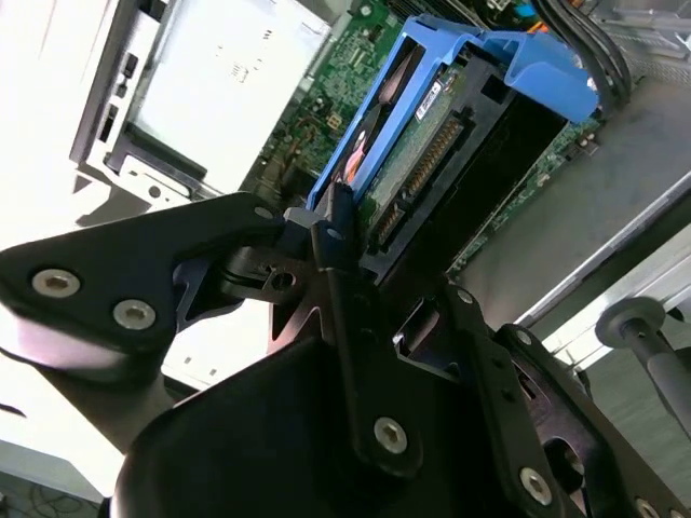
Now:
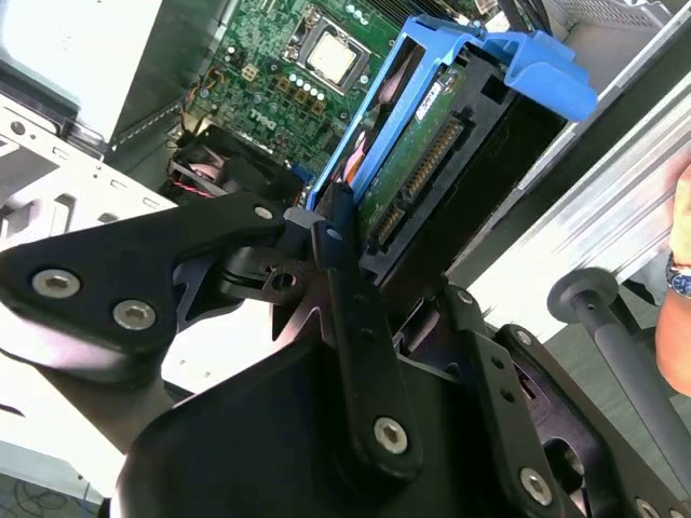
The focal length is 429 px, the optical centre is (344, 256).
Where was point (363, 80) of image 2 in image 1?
hidden
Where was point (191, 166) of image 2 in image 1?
hidden
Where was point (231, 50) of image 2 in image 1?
[319, 100]
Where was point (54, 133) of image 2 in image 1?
[186, 195]
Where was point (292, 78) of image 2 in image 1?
hidden
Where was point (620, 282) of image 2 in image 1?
[667, 310]
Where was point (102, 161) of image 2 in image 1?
hidden
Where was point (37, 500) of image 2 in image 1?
[53, 504]
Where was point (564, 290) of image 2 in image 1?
[612, 318]
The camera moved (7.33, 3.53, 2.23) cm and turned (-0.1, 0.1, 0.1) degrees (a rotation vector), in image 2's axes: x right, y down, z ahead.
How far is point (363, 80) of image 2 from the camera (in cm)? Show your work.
Same point in image 1: hidden, so can't triangulate
Estimated depth: about 37.7 cm
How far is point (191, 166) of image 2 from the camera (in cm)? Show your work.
Same point in image 1: hidden, so can't triangulate
Estimated depth: about 30.2 cm
